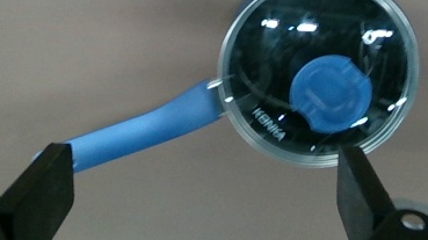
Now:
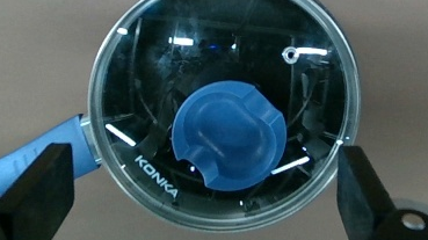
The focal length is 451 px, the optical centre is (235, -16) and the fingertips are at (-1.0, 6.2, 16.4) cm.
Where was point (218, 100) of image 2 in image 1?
[323, 69]
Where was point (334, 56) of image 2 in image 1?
[400, 38]
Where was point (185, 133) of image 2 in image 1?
[299, 92]
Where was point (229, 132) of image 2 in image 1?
[329, 92]
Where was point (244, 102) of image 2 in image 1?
[341, 70]
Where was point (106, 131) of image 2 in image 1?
[230, 92]
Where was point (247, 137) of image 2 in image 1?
[343, 95]
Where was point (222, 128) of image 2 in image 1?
[324, 88]
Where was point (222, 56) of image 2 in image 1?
[320, 37]
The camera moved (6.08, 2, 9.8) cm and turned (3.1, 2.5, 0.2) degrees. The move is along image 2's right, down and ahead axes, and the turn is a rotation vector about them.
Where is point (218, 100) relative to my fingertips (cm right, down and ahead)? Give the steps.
In image 1: (323, 69)
Lens distortion: small
With the camera's turn undone = (323, 69) rotated by (-3.1, -2.5, -0.2) degrees = (304, 94)
Parallax in x = 304 - 218 = 86 px
Pixels from centre = 304 - 235 = 69 px
Depth = (focal length * move right - pixels from centre * move ahead) / parallax = (451 * 6.08 - 69 * 9.8) / 86 = (2742.08 - 676.2) / 86 = 2065.88 / 86 = 24.0 cm
Right of the camera = (x - centre x) * depth / focal length = (218 - 235) * 24.0 / 451 = -0.9 cm
Down from the camera = (y - centre y) * depth / focal length = (100 - (-16)) * 24.0 / 451 = 6.2 cm
Offset = (right, down, depth) - fingertips = (-0.9, 6.2, 24.0) - (-1.0, 6.2, 16.4) = (0.1, 0.0, 7.6) cm
Would the fingertips close on that exact spot? no
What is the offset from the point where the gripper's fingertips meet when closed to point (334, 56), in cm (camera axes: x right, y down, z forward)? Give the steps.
In image 1: (400, 38)
Lens distortion: small
With the camera's turn undone = (400, 38) rotated by (-3.1, -2.5, -0.2) degrees = (379, 61)
Parallax in x = 379 - 334 = 45 px
Pixels from centre = 379 - 235 = 144 px
Depth = (focal length * move right - pixels from centre * move ahead) / parallax = (451 * 6.08 - 144 * 9.8) / 45 = (2742.08 - 1411.2) / 45 = 1330.88 / 45 = 29.6 cm
Right of the camera = (x - centre x) * depth / focal length = (334 - 235) * 29.6 / 451 = 6.5 cm
Down from the camera = (y - centre y) * depth / focal length = (56 - (-16)) * 29.6 / 451 = 4.7 cm
Offset = (right, down, depth) - fingertips = (6.5, 4.7, 29.6) - (-1.0, 6.2, 16.4) = (7.5, -1.5, 13.2) cm
Would the fingertips close on that exact spot? no
